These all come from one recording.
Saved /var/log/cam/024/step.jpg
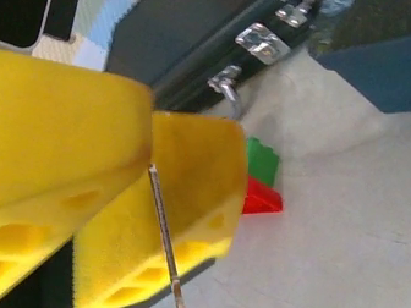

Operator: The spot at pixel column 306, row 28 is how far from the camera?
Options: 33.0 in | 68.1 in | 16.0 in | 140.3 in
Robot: 16.0 in
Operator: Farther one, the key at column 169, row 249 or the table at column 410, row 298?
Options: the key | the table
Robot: the table
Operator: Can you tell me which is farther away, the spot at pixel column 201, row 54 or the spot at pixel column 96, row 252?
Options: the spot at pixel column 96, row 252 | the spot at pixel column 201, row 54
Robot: the spot at pixel column 201, row 54
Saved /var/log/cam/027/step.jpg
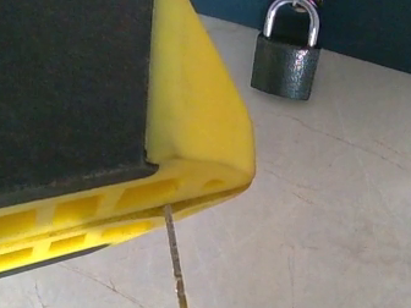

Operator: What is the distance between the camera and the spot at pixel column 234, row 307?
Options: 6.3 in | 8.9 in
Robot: 8.9 in
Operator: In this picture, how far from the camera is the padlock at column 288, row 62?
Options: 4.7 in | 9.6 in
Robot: 9.6 in
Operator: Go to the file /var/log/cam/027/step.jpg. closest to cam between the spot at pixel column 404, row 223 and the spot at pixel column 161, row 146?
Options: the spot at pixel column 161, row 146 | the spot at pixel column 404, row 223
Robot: the spot at pixel column 161, row 146
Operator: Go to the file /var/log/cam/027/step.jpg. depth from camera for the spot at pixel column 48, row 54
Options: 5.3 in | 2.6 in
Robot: 2.6 in
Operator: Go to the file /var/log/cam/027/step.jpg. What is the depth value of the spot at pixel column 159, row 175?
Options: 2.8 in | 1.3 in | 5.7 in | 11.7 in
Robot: 2.8 in
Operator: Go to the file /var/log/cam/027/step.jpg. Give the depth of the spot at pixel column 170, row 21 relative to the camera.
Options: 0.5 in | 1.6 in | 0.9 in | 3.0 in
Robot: 3.0 in
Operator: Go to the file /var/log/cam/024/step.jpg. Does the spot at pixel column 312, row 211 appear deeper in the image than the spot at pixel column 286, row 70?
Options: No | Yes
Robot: No
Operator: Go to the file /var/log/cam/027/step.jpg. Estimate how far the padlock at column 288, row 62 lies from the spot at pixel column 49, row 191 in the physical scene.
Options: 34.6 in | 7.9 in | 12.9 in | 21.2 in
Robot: 7.9 in
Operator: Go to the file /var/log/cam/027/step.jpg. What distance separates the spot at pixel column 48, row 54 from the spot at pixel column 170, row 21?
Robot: 0.8 in
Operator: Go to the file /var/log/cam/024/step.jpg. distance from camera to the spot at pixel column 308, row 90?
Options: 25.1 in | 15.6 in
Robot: 15.6 in
